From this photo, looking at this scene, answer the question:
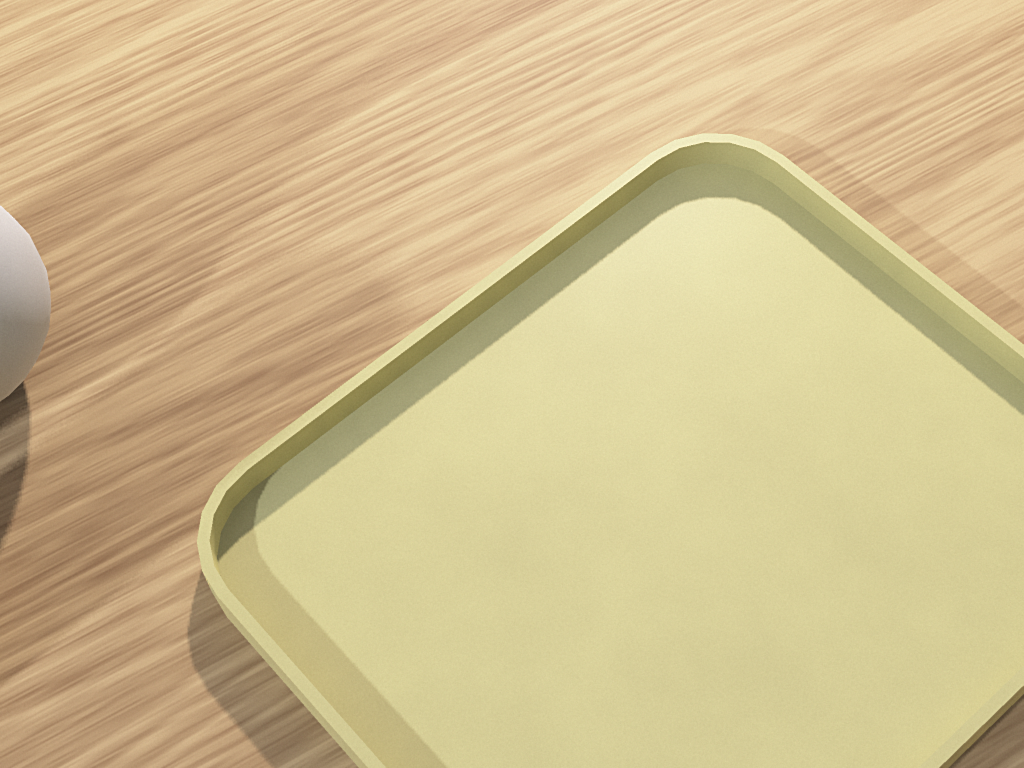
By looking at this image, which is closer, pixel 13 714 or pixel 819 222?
pixel 13 714

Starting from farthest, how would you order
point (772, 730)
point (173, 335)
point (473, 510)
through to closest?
point (173, 335), point (473, 510), point (772, 730)

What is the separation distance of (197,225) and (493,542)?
148 mm

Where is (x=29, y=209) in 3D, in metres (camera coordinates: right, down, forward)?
(-0.154, -0.056, 0.559)

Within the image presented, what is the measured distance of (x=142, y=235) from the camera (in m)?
0.551

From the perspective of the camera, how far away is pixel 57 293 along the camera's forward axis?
541mm

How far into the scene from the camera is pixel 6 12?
23.76 inches

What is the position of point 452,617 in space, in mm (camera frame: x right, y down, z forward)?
(-16, 64, 476)

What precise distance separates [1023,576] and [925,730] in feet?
0.175

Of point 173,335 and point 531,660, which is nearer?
point 531,660

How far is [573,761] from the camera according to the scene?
1.489 ft

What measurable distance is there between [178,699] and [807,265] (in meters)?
0.224

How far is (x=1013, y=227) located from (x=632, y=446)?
0.465 feet

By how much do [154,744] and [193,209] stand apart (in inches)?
6.96

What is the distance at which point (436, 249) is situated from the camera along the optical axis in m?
0.544

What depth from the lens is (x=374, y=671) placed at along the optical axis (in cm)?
46.9

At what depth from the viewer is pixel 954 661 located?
18.24 inches

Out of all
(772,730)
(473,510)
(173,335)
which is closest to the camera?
(772,730)

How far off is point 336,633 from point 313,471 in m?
0.051

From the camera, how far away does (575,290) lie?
53.0cm

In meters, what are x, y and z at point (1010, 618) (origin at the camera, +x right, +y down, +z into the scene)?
(0.134, 0.063, 0.469)

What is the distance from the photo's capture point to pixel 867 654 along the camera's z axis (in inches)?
18.32
